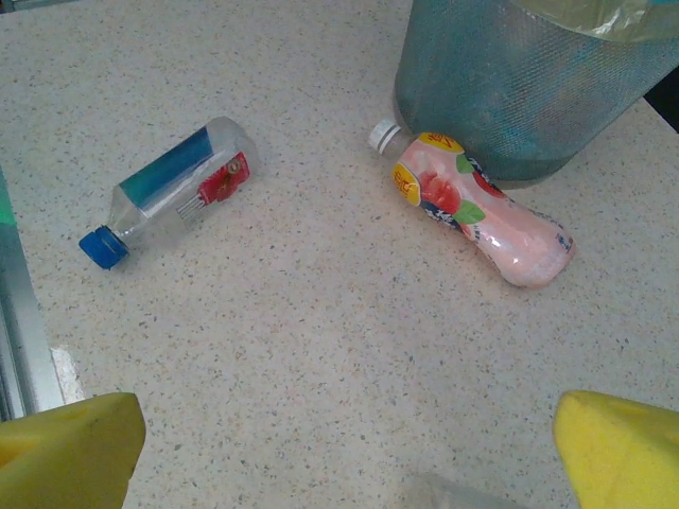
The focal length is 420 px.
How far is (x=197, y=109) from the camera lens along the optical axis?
0.428 m

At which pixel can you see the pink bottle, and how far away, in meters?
[477,207], 0.354 meters

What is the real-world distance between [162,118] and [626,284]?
492 mm

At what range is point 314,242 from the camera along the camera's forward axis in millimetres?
382

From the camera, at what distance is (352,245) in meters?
0.385

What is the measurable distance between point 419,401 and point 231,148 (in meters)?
0.260

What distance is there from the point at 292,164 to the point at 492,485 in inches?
12.98

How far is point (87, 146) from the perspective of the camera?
0.395 metres

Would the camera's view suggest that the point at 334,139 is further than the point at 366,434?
Yes

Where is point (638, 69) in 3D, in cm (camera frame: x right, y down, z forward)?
(20.0, -12.8, 27.7)

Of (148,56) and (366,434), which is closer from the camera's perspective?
(366,434)

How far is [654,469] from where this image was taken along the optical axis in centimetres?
6.5

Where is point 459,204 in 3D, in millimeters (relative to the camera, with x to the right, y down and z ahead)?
(102, -47, 357)

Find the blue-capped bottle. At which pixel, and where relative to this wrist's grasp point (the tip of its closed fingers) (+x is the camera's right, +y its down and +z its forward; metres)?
[175,186], offset (-0.134, -0.093, 0.239)

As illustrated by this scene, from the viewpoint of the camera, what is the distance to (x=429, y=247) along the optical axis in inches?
15.55

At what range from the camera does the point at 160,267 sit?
1.162 feet

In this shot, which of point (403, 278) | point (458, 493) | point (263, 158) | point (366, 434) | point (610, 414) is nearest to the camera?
point (610, 414)

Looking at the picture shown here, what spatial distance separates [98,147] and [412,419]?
1.243 feet

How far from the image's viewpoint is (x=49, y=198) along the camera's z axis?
368 mm

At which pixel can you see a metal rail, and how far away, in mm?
(21,330), 322 mm
